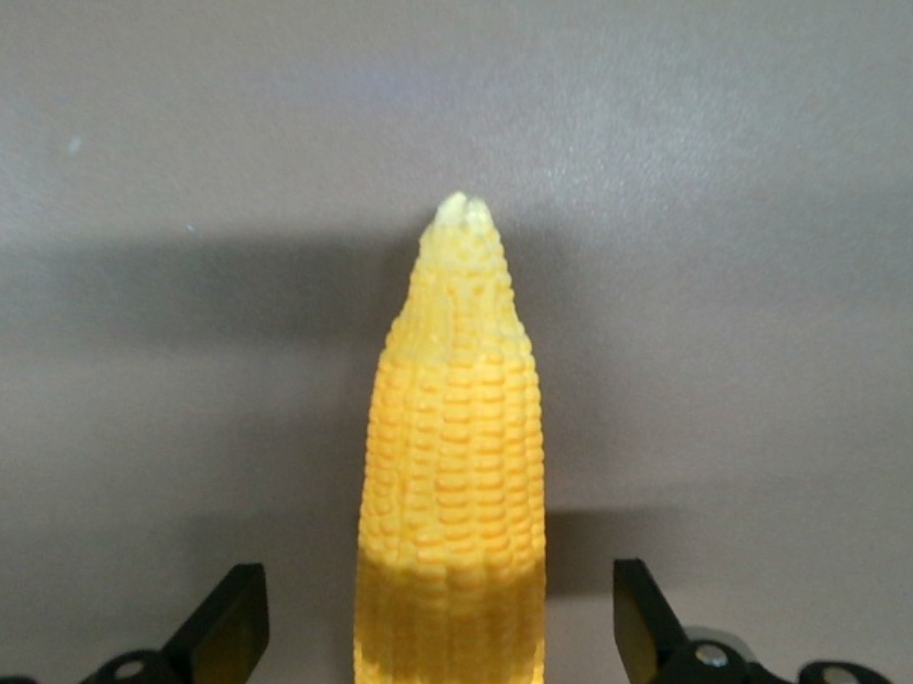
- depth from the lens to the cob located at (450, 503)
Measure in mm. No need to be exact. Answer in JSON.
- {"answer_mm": 130}
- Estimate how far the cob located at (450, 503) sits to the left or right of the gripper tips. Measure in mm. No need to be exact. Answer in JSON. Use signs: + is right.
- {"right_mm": 4}
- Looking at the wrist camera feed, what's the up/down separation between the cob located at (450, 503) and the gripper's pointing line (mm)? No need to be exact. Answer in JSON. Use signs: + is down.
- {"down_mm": -31}
